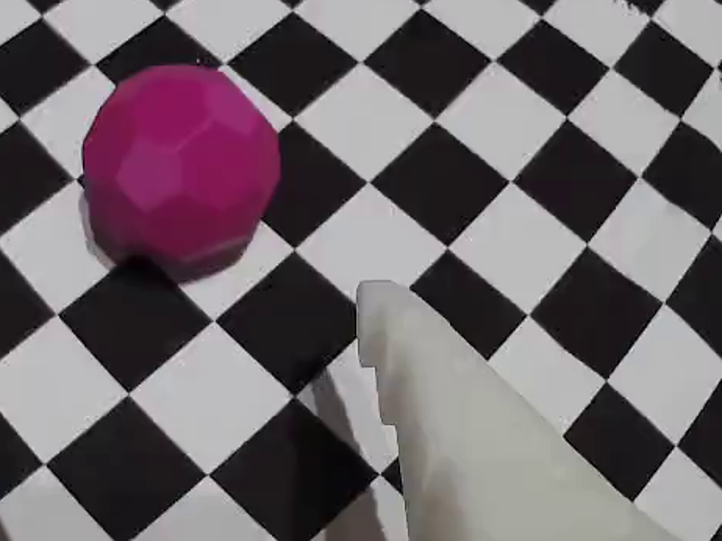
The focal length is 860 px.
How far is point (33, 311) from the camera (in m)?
0.149
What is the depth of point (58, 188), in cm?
16.2
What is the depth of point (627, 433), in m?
0.136
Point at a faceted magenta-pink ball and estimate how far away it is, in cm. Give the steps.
Position in the image: (182, 161)
Endpoints: (181, 66), (181, 268)
Size in the image = 268 - 66 = 202 px
Physical size ≈ 3.3 cm
Depth = focal length · physical size / size in the image = 860 · 3.3 / 202 = 14.0 cm
